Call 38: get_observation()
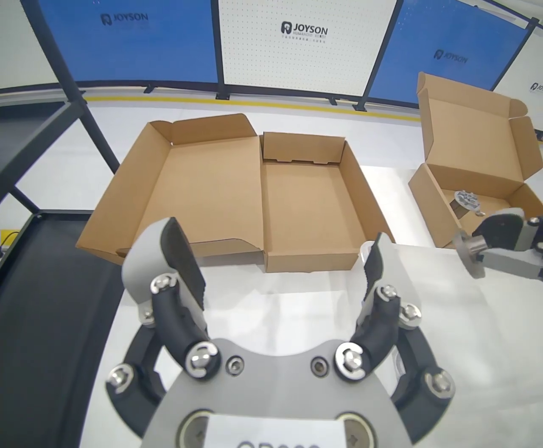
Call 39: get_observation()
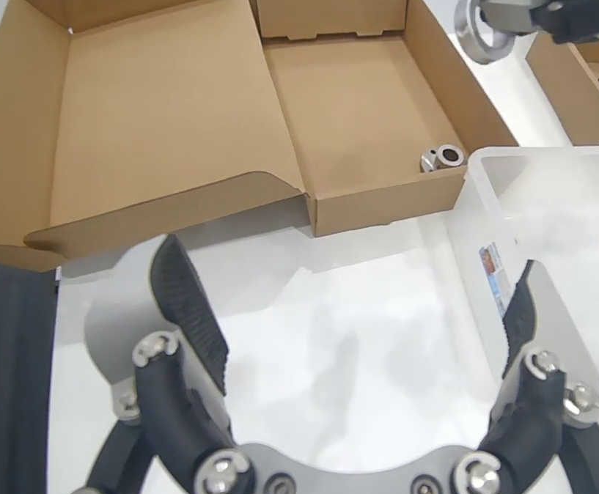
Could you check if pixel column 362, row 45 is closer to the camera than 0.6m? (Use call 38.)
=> Nope
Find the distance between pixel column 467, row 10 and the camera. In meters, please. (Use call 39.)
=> 0.23
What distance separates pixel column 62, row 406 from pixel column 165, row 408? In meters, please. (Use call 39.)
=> 0.26
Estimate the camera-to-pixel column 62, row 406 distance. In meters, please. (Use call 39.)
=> 0.27
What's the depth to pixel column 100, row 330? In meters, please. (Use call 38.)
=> 0.41
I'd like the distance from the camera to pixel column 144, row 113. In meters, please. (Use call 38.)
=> 1.50
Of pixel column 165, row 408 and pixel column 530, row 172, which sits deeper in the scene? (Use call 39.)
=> pixel column 530, row 172
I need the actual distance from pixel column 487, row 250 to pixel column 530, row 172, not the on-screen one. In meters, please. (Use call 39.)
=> 0.10
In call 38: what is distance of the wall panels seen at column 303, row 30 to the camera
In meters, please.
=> 1.43
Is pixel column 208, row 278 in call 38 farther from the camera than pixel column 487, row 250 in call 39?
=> Yep
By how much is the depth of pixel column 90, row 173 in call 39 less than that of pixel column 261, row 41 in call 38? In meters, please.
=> 1.15
